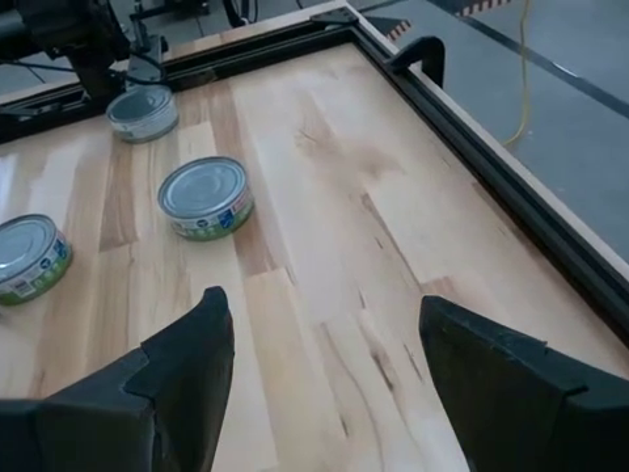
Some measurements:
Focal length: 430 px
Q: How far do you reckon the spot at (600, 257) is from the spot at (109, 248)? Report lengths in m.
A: 0.409 m
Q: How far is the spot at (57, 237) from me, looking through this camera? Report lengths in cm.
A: 38.0 cm
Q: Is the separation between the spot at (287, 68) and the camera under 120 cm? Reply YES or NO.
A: YES
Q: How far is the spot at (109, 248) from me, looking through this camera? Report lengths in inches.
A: 15.8 in
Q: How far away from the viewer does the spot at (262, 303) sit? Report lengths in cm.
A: 33.2 cm
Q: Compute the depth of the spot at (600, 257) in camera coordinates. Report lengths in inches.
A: 11.9 in
